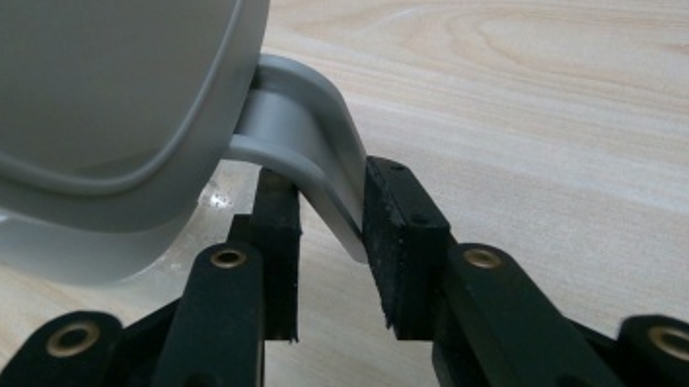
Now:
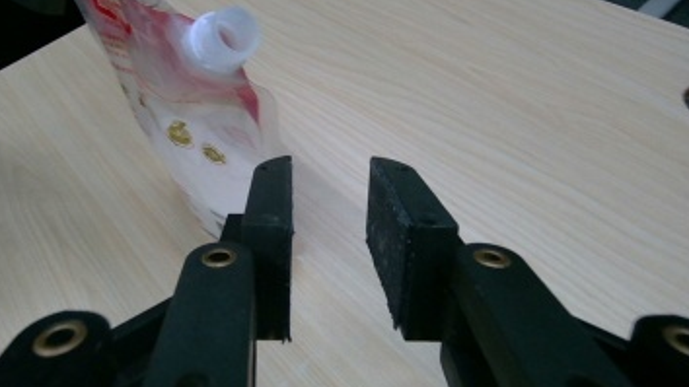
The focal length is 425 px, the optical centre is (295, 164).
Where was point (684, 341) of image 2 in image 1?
on the gripper
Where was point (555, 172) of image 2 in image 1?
out of view
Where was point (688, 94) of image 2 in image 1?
out of view
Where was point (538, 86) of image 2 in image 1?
out of view
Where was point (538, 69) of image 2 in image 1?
out of view
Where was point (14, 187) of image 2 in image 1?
out of view
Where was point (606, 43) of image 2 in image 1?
out of view
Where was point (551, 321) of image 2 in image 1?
on the gripper
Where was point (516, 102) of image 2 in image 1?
out of view
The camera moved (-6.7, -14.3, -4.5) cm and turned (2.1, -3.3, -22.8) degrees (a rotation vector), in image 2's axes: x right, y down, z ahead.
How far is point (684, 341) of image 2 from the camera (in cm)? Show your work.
Match in image 1: it moves with the camera, so can't triangulate
Depth by eye ≈ 5.8 cm
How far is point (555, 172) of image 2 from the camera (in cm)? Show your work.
Match in image 1: out of view, so can't triangulate
Depth by eye ≈ 31.7 cm
